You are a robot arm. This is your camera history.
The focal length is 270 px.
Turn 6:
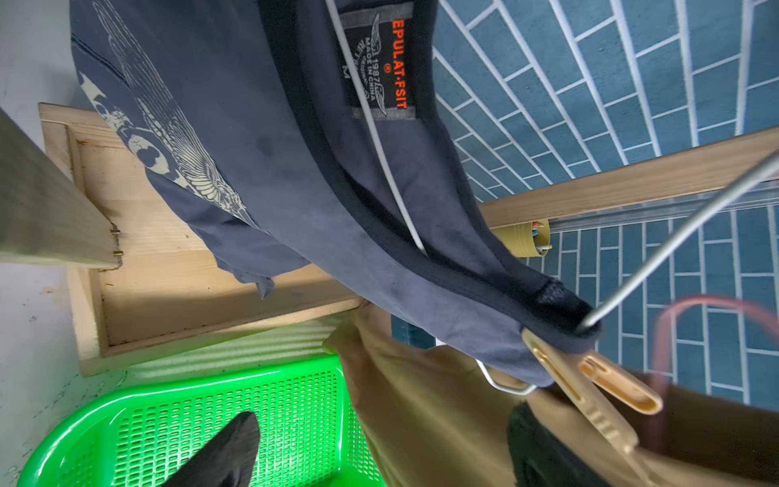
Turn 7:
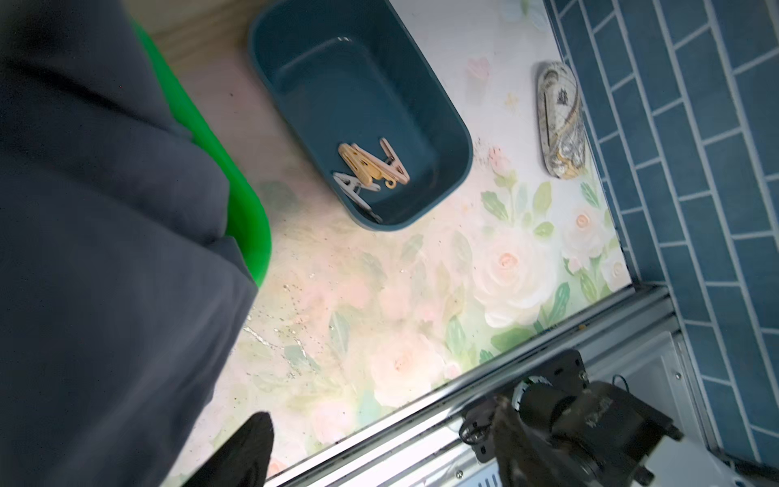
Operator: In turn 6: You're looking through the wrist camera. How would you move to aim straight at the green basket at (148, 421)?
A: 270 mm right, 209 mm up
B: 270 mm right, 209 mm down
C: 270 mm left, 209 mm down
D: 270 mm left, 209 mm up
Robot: C
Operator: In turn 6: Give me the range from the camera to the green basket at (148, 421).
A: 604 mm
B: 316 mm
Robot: B
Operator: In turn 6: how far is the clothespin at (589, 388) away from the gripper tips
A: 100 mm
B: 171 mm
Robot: A
